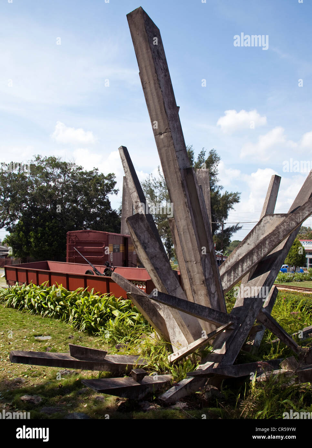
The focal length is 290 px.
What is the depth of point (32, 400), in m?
3.805
